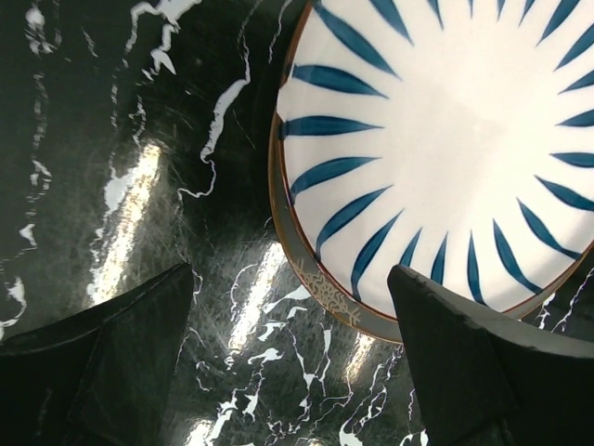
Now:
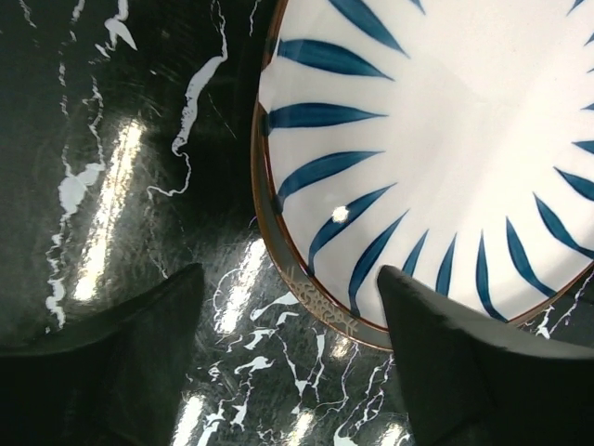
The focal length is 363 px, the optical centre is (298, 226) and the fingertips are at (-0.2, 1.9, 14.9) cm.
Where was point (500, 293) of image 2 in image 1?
[490, 288]
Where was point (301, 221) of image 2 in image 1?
[310, 216]
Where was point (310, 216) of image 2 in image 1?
[318, 212]
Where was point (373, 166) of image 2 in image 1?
[372, 170]
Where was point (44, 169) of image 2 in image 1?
[93, 172]
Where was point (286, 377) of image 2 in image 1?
[295, 370]
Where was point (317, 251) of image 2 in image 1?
[323, 242]
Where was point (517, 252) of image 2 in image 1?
[504, 251]
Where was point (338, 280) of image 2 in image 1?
[341, 268]
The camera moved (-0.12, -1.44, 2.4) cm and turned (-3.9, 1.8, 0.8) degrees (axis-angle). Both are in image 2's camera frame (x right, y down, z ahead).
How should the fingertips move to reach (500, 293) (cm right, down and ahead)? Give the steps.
Same point in image 1: (490, 288)
Lens distortion: small
With the camera's turn undone = (490, 288) rotated by (3.9, -1.8, -0.8) degrees = (475, 260)
Shift in y = 260 − 293 = -33 px
Pixels from centre = 260 − 226 = 34 px
Depth = (focal length × move down − pixels from centre × move ahead) ÷ shift = (363 × (-1.44) − 34 × 2.4) ÷ (-33) = (-522.72 − 81.6) ÷ (-33) = -604.32 ÷ (-33) = 18.3 cm
Right of the camera = (x − centre x) × depth ÷ focal length = (500 − 298) × 18.3 ÷ 363 = 10.2 cm
Down from the camera = (y − centre y) × depth ÷ focal length = (293 − 226) × 18.3 ÷ 363 = 3.4 cm
Offset = (right, down, depth) − fingertips = (10.2, 3.4, 18.3) − (-0.2, 1.9, 14.9) = (10.4, 1.5, 3.4) cm
If I closed now, would that point be between the fingertips? no
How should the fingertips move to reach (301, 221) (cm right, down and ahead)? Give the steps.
Same point in image 1: (310, 216)
Lens distortion: small
With the camera's turn undone = (310, 216) rotated by (3.9, -1.8, -0.8) degrees = (298, 191)
Shift in y = 191 − 221 = -30 px
Pixels from centre = 191 − 226 = -35 px
Depth = (focal length × move down − pixels from centre × move ahead) ÷ shift = (363 × (-1.44) − (-35) × 2.4) ÷ (-30) = (-522.72 − (-84)) ÷ (-30) = -438.72 ÷ (-30) = 14.6 cm
Right of the camera = (x − centre x) × depth ÷ focal length = (301 − 298) × 14.6 ÷ 363 = 0.1 cm
Down from the camera = (y − centre y) × depth ÷ focal length = (221 − 226) × 14.6 ÷ 363 = -0.2 cm
Offset = (right, down, depth) − fingertips = (0.1, -0.2, 14.6) − (-0.2, 1.9, 14.9) = (0.3, -2.1, -0.3) cm
If I closed now, would that point be between the fingertips? maybe
